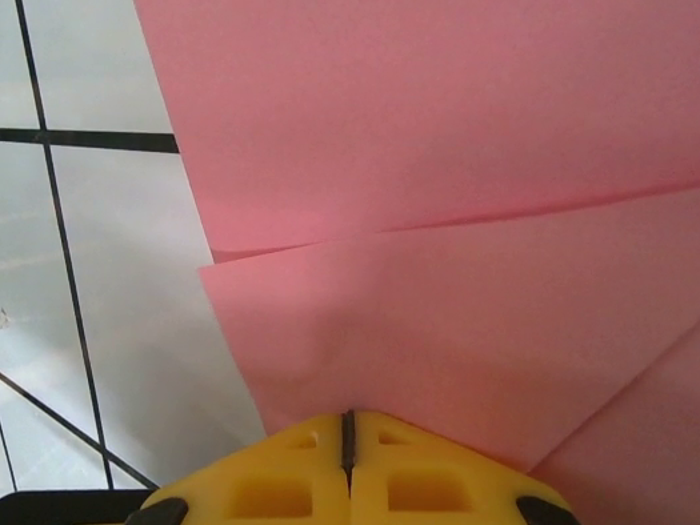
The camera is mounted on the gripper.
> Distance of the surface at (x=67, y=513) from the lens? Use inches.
Roughly 3.8 inches from the viewpoint.
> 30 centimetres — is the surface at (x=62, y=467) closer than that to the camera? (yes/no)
yes
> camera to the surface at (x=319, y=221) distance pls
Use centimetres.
It's roughly 8.8 centimetres from the lens.
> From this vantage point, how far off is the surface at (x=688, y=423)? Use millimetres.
I'd say 62 millimetres.
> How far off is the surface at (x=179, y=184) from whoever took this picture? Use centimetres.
Depth: 10.8 centimetres.
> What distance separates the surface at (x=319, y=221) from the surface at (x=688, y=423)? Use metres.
I'd say 0.057 metres.
